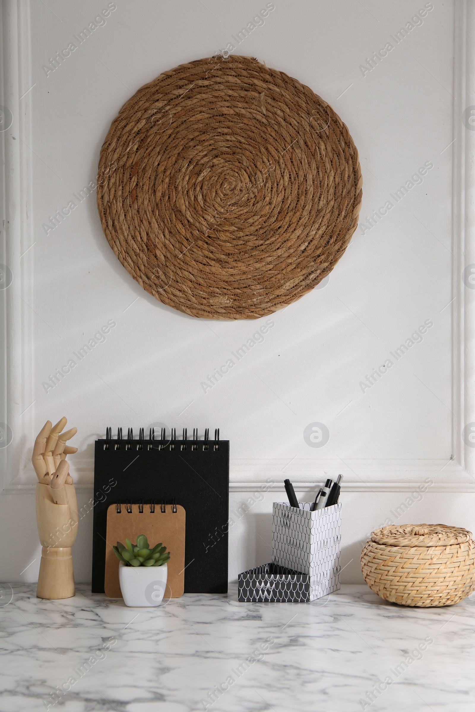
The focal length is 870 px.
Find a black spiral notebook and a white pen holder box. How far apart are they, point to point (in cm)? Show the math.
Black spiral notebook: at (169, 486), depth ~ 112.3 cm
White pen holder box: at (308, 544), depth ~ 107.6 cm
Difference across the image ~ 18.7 cm
Depth difference = 112.3 - 107.6 = 4.7 cm
Total distance = sqrt(difference across the image**2 + depth difference**2) = sqrt(18.7**2 + 4.7**2) = 19.3 cm
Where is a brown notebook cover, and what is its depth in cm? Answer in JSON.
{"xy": [154, 534], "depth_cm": 110.3}
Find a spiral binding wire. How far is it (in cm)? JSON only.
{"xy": [161, 440], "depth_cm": 113.4}
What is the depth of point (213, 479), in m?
1.123
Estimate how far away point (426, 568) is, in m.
1.031
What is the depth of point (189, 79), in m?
1.167
